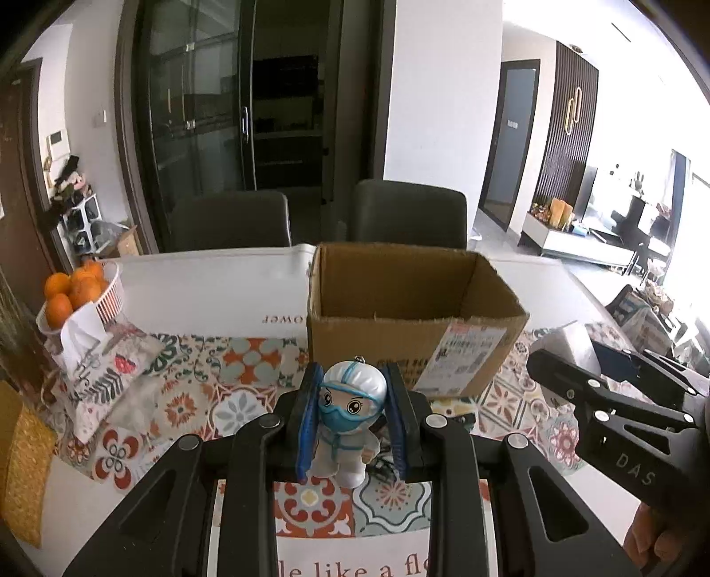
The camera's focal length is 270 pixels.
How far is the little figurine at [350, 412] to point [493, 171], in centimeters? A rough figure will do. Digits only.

401

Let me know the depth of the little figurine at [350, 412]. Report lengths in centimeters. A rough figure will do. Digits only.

9

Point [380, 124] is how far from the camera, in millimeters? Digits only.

1151

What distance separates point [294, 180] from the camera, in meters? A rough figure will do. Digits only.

3.07

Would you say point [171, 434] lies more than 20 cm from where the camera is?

yes

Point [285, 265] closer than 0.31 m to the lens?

no

